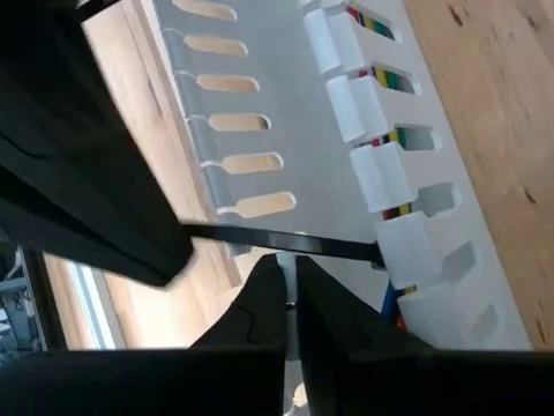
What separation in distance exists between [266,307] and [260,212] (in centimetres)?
5.0

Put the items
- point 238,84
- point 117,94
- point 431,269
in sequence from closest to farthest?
1. point 431,269
2. point 238,84
3. point 117,94

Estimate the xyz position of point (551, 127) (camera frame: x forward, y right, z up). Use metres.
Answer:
(0.069, 0.049, 0.014)

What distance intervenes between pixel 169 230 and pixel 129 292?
0.147m

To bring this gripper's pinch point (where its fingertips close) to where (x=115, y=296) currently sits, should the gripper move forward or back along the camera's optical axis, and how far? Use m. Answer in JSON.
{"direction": "forward", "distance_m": 0.116}

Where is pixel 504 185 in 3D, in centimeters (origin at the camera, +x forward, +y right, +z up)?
(7.6, 4.5, 0.4)

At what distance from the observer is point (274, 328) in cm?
6.4

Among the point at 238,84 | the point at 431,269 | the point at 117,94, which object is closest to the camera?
the point at 431,269

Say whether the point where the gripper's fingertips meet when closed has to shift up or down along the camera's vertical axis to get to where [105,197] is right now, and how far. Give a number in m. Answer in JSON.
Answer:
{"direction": "up", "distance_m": 0.022}

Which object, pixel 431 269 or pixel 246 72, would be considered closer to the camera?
pixel 431 269

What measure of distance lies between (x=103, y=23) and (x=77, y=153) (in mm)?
126

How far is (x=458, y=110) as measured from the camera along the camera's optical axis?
3.10 inches

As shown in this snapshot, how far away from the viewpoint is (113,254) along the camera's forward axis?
79 millimetres

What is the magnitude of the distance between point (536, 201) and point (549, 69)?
0.078 feet

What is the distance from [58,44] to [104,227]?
0.041 m

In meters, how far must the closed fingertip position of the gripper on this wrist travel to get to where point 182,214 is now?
0.067

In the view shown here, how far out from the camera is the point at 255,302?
0.245ft

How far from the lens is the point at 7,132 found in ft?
0.229

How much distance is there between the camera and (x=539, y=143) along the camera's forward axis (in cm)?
7.1

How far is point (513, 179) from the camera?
75 millimetres

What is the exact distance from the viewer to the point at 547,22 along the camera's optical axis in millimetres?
66

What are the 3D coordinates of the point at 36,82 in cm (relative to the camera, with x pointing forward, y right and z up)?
(7.4, -4.9, 2.6)

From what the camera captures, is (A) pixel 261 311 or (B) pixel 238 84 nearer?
(A) pixel 261 311

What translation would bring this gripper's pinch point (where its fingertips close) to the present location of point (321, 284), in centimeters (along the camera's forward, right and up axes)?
(-2.4, 0.5, 0.3)

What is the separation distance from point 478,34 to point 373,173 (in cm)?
3.4

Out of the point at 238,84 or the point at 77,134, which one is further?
the point at 238,84

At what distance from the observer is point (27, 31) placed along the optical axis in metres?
0.076
